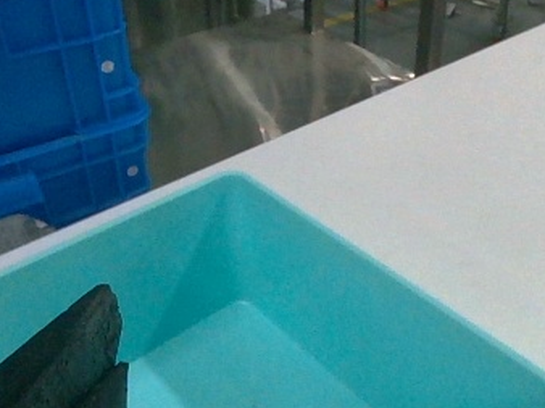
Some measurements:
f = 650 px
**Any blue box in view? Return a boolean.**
true

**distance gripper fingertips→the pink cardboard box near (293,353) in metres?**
not visible

